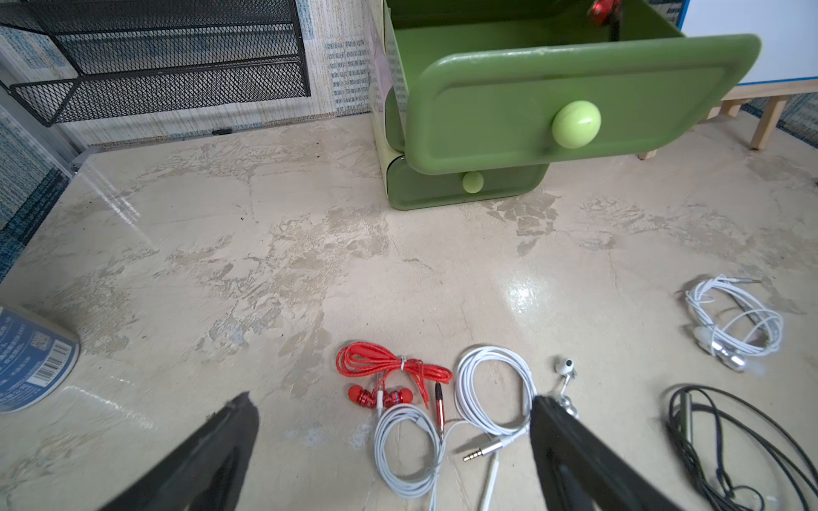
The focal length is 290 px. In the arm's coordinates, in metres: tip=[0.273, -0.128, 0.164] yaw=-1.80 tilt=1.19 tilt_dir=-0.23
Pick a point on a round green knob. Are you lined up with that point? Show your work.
Round green knob: at (577, 121)
Spot straight below the gripper: (396, 468)
Error right in the image ≈ 0.100 m
Error up in the image ≈ 0.126 m
Image right, in the arm's axes = (cos(yaw), sin(yaw)) = (cos(-1.80), sin(-1.80)) = (-0.227, -0.974)
Image up, in the arm's axes = (-sin(yaw), cos(yaw)) = (0.974, -0.227)
Move = error right × image right + error up × image up = 0.100 × (-0.227, -0.974) + 0.126 × (0.974, -0.227) = (0.100, -0.126) m
New position = tip + move = (0.273, -0.128) + (0.100, -0.126) = (0.373, -0.254) m
Distance to move = √(0.100² + (-0.126)²) = 0.161 m
Lined up (within 0.02 m)? 0.161 ≥ 0.02, so no
